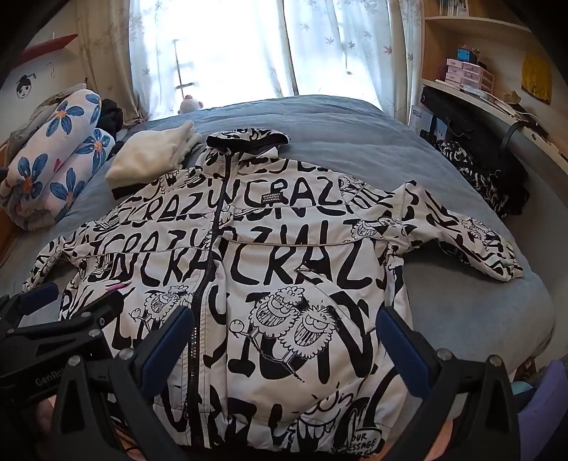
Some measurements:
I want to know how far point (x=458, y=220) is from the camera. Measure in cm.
Somewhere near 37.6 centimeters.

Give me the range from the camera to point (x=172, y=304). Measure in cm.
I'd say 24.8 centimeters.

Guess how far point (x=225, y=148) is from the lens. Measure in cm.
That's 58.9 centimeters.

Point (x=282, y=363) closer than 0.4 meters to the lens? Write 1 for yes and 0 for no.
1

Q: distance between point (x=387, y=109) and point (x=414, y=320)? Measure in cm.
About 137.3 centimeters apart.

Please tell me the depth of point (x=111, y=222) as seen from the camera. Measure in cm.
I'd estimate 43.3 centimeters.

